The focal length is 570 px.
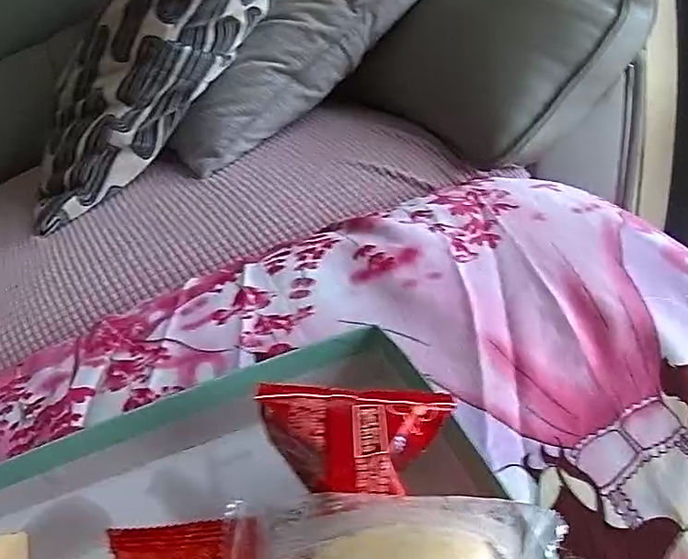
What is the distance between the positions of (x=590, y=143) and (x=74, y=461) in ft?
1.807

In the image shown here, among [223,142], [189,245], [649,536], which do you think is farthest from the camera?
[223,142]

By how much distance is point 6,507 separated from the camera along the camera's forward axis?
0.741ft

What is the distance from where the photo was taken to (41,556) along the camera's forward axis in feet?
0.677

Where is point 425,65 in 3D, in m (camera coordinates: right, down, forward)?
(0.085, -0.220, 0.544)

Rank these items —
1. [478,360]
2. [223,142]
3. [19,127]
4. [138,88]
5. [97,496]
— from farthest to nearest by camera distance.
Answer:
[19,127]
[223,142]
[138,88]
[478,360]
[97,496]

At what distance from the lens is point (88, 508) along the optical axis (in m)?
0.227

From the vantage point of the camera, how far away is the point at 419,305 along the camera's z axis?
0.320 metres

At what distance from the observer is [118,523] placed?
219 mm

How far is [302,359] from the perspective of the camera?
0.855 ft

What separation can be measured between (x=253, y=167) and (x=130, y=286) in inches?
6.73

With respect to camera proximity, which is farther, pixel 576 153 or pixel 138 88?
pixel 576 153

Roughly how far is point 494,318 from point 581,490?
0.115 metres

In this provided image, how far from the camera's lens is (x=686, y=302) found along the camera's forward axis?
0.292m

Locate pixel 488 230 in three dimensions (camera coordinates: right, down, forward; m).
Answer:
(0.098, -0.037, 0.379)

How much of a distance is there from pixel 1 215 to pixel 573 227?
23.65 inches

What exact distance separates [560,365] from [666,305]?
0.291 feet

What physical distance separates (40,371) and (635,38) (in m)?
0.615

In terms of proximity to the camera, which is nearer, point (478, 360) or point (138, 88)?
point (478, 360)

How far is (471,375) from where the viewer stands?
0.877 feet

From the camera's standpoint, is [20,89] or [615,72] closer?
[615,72]

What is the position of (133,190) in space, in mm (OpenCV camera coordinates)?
(-194, -92, 512)

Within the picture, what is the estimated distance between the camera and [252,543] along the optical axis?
0.491 feet
